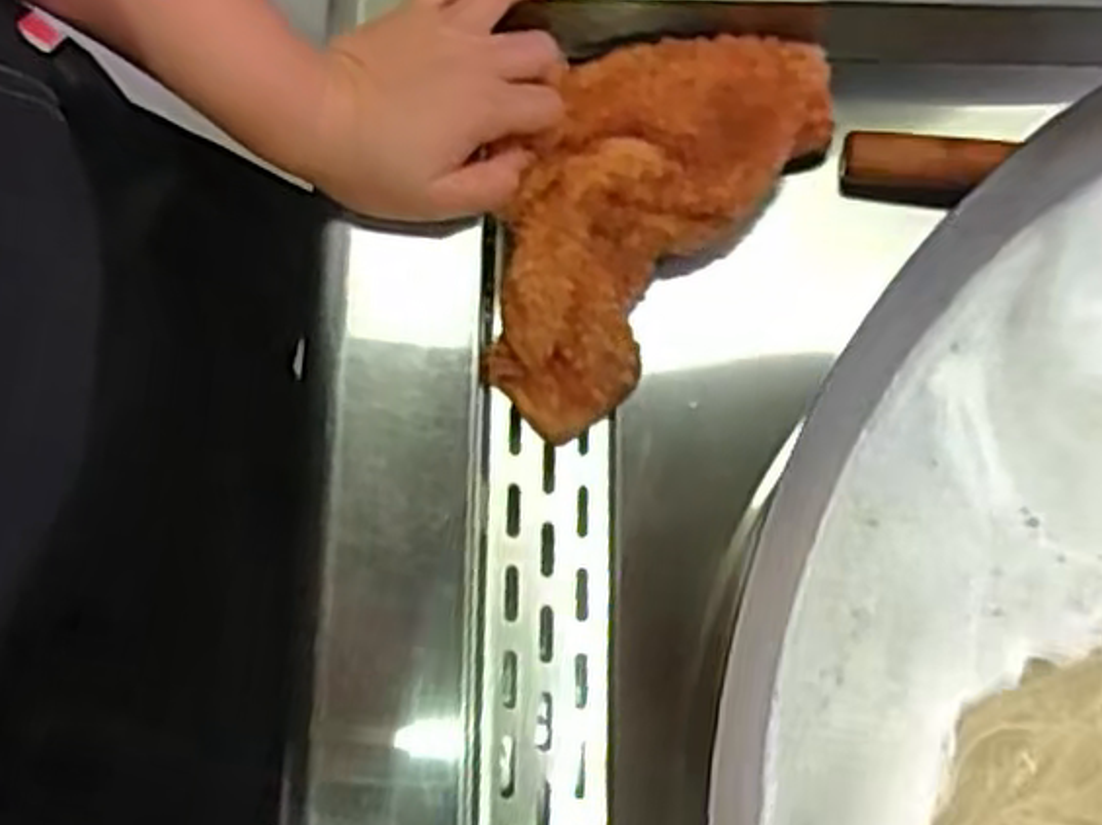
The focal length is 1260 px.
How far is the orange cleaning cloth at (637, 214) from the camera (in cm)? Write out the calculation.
Opposite edges: (813, 45), (519, 416)
Physical span ≈ 21.2 cm
Span in pixels = √((813 - 519)² + (416 - 45)²) = 473 px
Depth = focal length × physical span / span in pixels = 1260 × 21.2 / 473 = 56.5 cm
